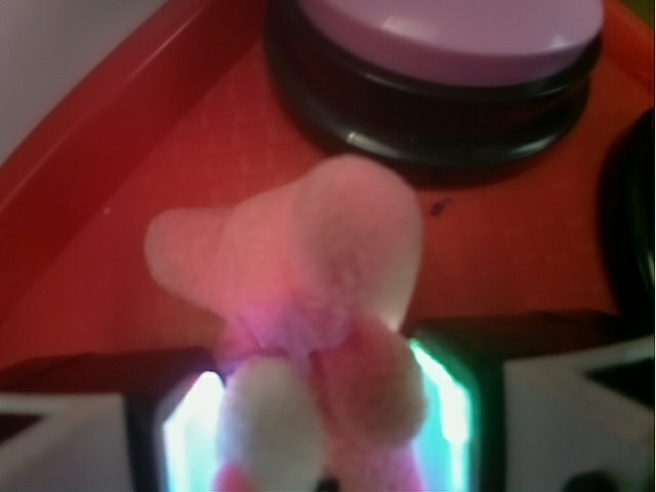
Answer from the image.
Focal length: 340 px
point (590, 252) distance from viewpoint ... 7.9 centimeters
pink button pixel ... (451, 35)
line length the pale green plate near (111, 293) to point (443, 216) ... no pale green plate in view
